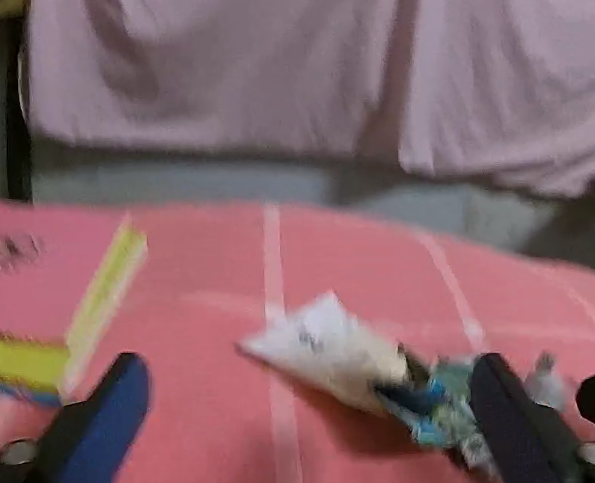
How much distance separates the camera from the surface at [574, 182]?
a. 1.02 m b. 1.87 m
Answer: a.
Estimate the true distance between the surface at [179, 226] and the surface at [269, 475].
a. 0.17 m b. 0.11 m
Answer: a.
Can you tell how far the surface at [513, 185] is from the camera?
a. 1.05 m b. 0.54 m c. 2.02 m d. 0.28 m
Answer: a.
